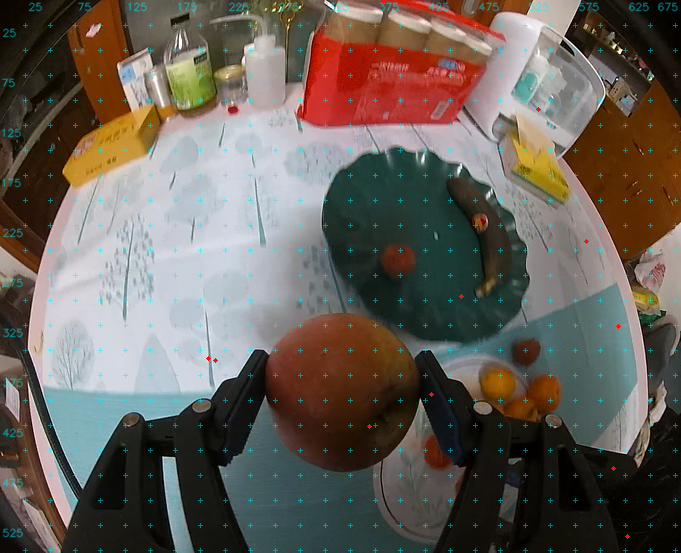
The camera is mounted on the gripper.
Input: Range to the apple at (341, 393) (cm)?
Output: The estimated depth of the apple at (341, 393) from the camera is 7.9 centimeters.
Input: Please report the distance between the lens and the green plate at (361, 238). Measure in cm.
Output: From the look of it, the green plate at (361, 238) is 25.4 centimeters from the camera.
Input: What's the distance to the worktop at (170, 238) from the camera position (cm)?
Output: Seen from the camera, the worktop at (170, 238) lies at a depth of 24.0 centimeters.
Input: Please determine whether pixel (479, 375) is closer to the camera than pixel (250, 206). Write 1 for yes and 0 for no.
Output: 1
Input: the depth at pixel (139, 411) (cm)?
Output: The distance between the camera and pixel (139, 411) comes out to 17.2 centimeters.
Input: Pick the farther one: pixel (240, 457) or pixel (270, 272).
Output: Of pixel (240, 457) and pixel (270, 272), the more distant from the viewpoint is pixel (270, 272).
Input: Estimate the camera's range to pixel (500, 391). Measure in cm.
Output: In this image, the depth of pixel (500, 391) is roughly 19.6 centimeters.
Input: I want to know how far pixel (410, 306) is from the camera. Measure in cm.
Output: Pixel (410, 306) appears at a camera distance of 23.3 centimeters.
